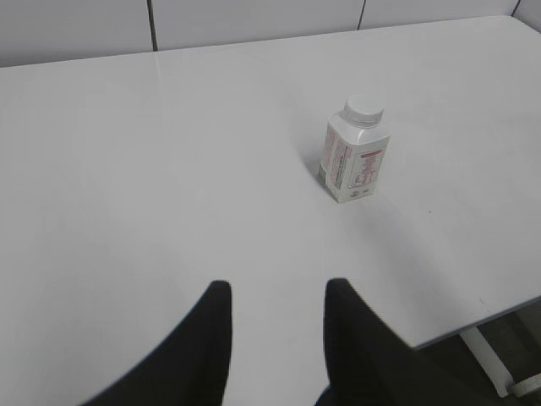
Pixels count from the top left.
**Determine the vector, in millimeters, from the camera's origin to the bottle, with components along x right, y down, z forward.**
(80, -53, 393)

